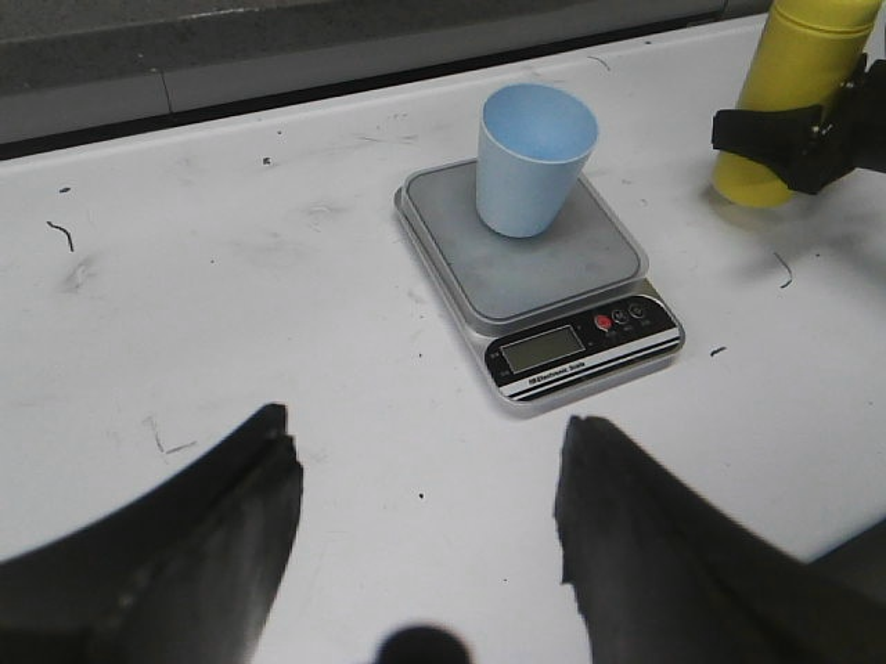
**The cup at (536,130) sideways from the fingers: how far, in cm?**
7 right

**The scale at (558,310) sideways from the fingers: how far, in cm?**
8 right

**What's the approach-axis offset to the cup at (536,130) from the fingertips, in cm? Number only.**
37

